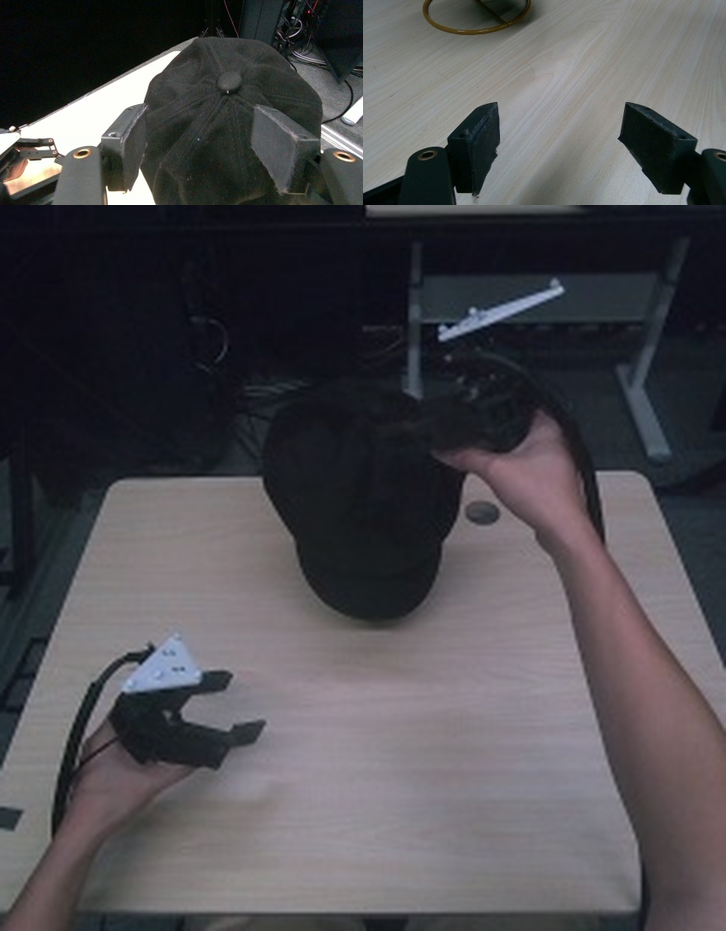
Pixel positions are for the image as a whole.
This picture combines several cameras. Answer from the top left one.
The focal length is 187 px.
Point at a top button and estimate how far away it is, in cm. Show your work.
Position in the image: (229, 80)
Opposite edges: (220, 88), (239, 74)
Size in the image = sqrt((239 - 220)^2 + (88 - 74)^2) = 24 px
True size: about 2.0 cm
Distance = focal length * true size / size in the image = 187 * 2.0 / 24 = 15.6 cm
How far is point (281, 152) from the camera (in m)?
0.077
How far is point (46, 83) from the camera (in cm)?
111.0
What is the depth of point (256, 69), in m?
0.169
